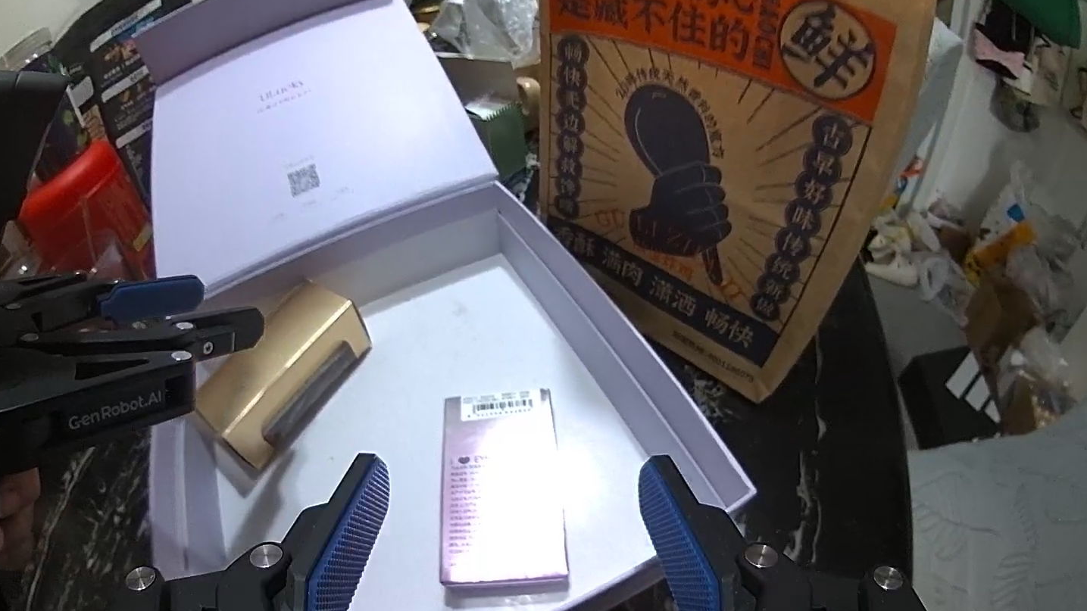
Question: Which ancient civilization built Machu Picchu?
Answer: Machu Picchu was built by the Inca civilization.

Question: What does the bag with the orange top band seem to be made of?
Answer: It seems to be made of brown paper.

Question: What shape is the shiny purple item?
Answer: It is a flat rectangular box.

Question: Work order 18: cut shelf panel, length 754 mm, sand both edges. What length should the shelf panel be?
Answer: The shelf panel should be 754 mm long.

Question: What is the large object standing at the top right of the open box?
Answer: A printed brown paper bag

Question: The small shiny purple carton at <505, 490>: how wide?
Answer: 5.1 cm

